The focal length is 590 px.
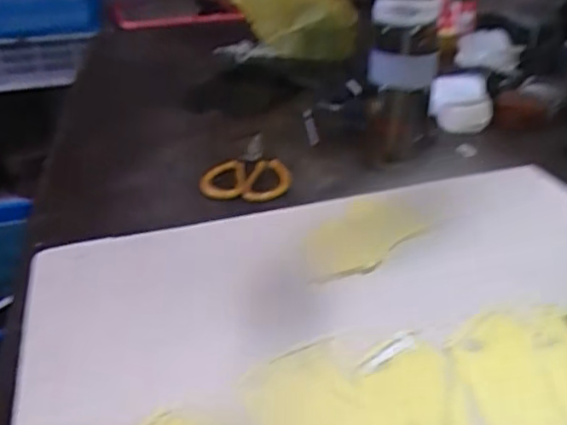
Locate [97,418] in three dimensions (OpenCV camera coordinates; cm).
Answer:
(-13.0, 14.5, 42.1)

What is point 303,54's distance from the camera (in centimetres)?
119.5

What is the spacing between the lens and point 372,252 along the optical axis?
0.596m

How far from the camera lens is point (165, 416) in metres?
0.410

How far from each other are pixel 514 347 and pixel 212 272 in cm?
30.3

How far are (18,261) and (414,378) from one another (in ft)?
4.248

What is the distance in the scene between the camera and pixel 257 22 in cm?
119.9

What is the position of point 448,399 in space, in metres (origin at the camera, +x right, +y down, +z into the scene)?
(0.116, 0.132, 0.409)

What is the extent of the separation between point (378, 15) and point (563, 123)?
0.336 meters

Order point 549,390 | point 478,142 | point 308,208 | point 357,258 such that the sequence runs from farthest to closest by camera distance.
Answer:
1. point 478,142
2. point 308,208
3. point 357,258
4. point 549,390

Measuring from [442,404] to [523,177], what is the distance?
0.369 m

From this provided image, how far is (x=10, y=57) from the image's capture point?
6.460 feet

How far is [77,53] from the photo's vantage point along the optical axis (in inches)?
73.63

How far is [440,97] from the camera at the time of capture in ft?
2.879

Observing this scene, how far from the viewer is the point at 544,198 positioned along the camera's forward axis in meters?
0.625

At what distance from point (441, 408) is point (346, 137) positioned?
47.5cm

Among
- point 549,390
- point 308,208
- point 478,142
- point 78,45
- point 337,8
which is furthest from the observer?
point 78,45

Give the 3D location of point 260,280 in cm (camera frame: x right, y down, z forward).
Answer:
(-2.3, 7.0, 61.0)

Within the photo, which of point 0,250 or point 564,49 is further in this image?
point 0,250

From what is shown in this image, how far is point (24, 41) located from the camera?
194.2cm

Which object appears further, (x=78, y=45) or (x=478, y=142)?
(x=78, y=45)

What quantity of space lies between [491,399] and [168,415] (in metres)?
0.225

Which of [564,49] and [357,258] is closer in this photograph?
[357,258]
